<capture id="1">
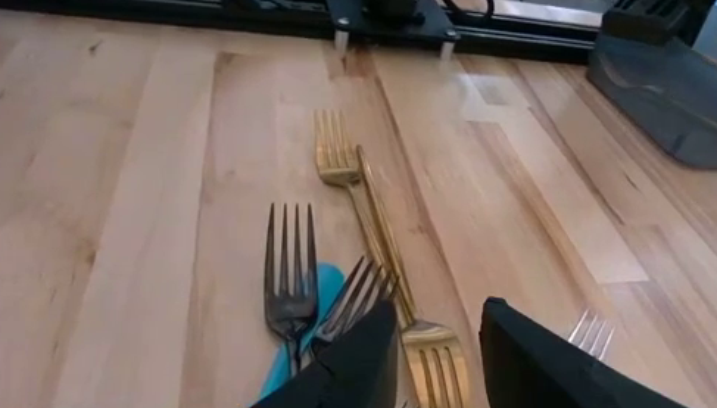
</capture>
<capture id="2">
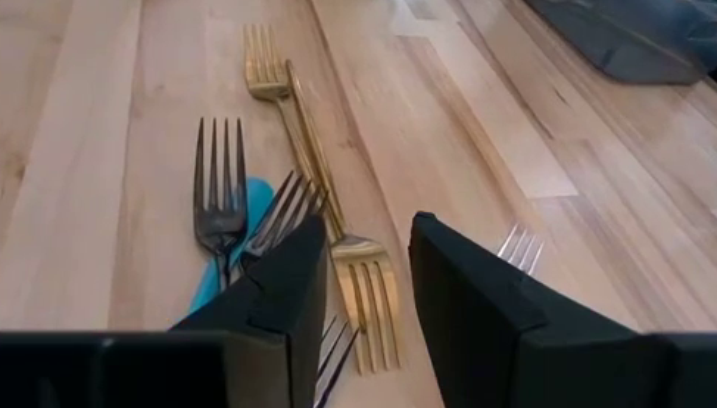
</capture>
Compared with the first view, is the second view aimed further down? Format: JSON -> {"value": "yes"}
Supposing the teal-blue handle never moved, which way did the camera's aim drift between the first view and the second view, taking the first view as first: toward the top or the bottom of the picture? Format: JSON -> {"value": "the bottom"}
